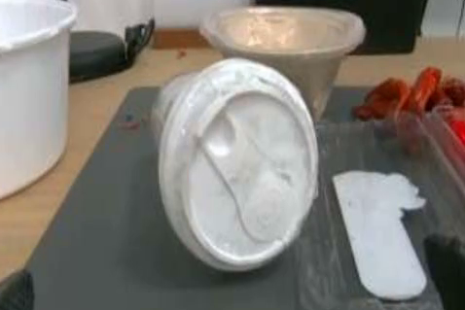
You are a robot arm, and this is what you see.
estimated width of the lidded cup: 3.3 inches
lens-to-lidded cup distance: 9.5 inches
